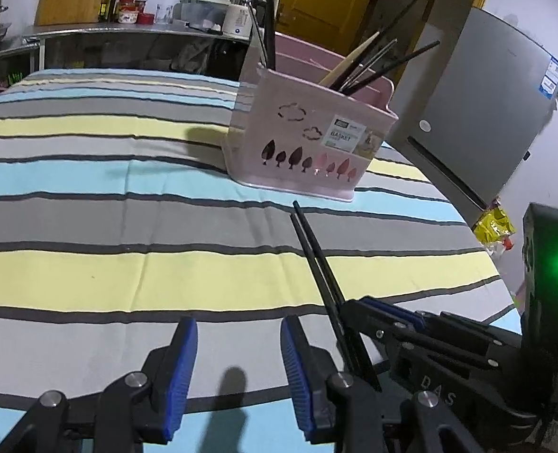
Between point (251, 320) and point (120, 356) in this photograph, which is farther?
point (251, 320)

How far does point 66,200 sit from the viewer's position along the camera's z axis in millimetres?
174

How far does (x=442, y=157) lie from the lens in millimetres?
1117

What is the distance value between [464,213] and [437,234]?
0.958 m

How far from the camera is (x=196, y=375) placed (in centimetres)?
13.0

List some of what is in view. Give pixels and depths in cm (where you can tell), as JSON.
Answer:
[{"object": "steel counter", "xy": [129, 27], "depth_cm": 89.1}, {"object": "grey fridge", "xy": [479, 113]}]

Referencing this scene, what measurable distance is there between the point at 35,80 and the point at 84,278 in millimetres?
459

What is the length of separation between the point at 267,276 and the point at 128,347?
0.103 m

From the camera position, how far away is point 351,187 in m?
0.312

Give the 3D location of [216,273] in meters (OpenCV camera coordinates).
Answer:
(-0.040, 0.030, 0.182)

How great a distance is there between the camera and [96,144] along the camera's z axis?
0.234m

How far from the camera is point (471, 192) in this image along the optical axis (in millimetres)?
1052

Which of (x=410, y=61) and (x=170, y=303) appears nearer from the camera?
(x=170, y=303)

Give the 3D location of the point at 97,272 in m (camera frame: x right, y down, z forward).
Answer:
(-0.107, 0.027, 0.148)

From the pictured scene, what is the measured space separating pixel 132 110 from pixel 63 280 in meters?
0.252

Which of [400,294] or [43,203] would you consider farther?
[400,294]

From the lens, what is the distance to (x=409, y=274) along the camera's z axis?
0.264m

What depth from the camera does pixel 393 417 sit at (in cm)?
6.6
